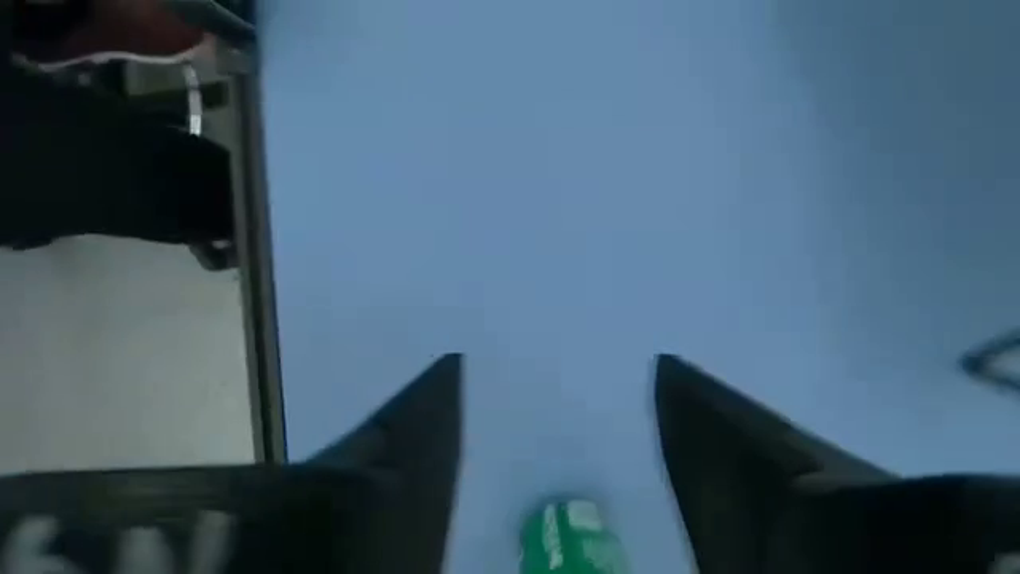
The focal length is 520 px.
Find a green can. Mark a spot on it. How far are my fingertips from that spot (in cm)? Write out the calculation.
Where the fingertips would meet: at (564, 377), depth ≈ 10.9 cm
Green can: at (569, 539), depth ≈ 26.1 cm
Forward = object depth − fingertip depth = 26.1 − 10.9 = 15.2 cm
Right of the fingertips ≈ 1.8 cm
Down from the fingertips ≈ 10.8 cm
Distance = √(forward² + right² + down²) = √(15.2² + 1.8² + 10.8²) = 18.7 cm
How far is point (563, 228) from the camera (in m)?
0.28
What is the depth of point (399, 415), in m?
0.07
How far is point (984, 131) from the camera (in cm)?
30.6
